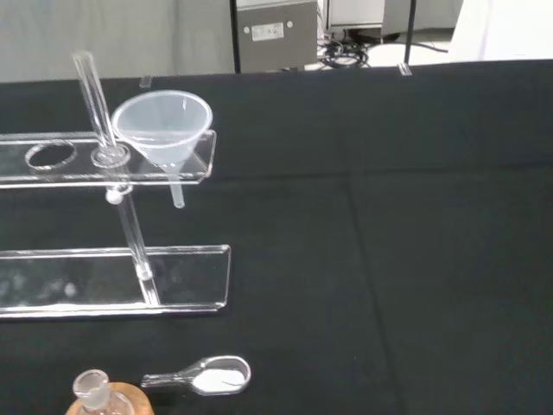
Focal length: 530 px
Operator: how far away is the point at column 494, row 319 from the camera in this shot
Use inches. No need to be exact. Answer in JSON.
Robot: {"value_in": 23}
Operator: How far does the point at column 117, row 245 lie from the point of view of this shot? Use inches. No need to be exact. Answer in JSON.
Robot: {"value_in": 27}
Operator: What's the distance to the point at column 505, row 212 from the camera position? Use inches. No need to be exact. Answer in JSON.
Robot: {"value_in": 28}
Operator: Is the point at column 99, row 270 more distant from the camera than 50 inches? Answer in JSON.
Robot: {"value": false}
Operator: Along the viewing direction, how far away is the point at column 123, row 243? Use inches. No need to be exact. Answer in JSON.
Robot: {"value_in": 27}
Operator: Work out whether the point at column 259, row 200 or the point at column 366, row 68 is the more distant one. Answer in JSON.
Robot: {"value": "point at column 366, row 68"}
